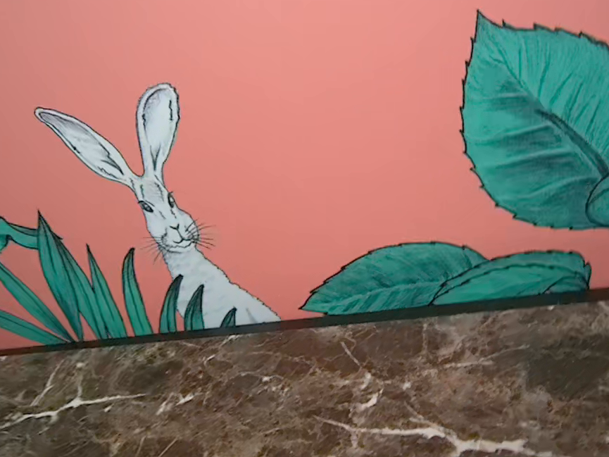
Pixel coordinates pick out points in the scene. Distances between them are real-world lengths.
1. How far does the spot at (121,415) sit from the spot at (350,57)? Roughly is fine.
44 centimeters
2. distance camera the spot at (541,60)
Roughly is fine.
38 centimeters
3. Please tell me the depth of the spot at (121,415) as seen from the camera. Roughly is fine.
56 centimeters
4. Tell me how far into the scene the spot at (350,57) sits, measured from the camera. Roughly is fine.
42 centimeters
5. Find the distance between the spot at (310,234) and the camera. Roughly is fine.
54 centimeters
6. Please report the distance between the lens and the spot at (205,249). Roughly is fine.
59 centimeters
